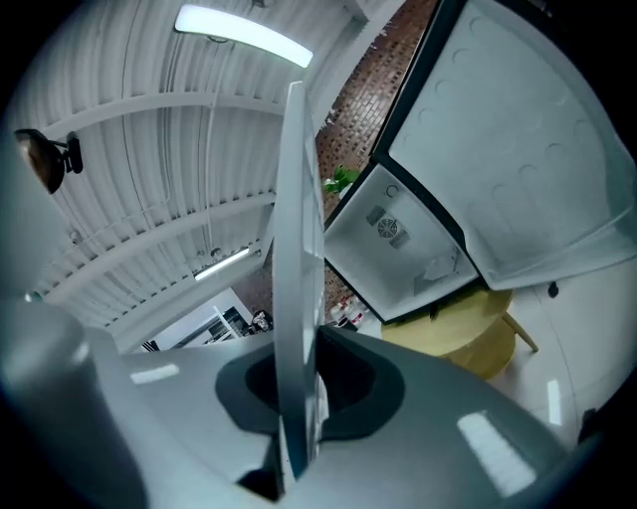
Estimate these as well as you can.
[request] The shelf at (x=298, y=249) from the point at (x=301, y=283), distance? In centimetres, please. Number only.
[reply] 1.5
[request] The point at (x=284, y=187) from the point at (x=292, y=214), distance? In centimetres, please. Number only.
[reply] 1.5
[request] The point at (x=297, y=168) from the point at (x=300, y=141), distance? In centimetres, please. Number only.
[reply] 1.9
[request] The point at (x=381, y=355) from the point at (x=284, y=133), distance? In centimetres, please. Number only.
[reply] 13.2
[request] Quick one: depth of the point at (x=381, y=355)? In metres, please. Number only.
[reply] 0.062
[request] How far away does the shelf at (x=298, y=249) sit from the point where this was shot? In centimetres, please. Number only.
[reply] 6.6
